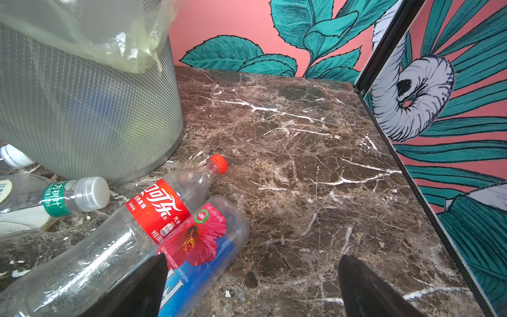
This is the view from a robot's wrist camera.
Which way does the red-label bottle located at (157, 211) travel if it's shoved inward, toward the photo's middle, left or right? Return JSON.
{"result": "right"}
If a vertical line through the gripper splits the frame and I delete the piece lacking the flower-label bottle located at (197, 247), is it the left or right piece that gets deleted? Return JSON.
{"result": "right"}
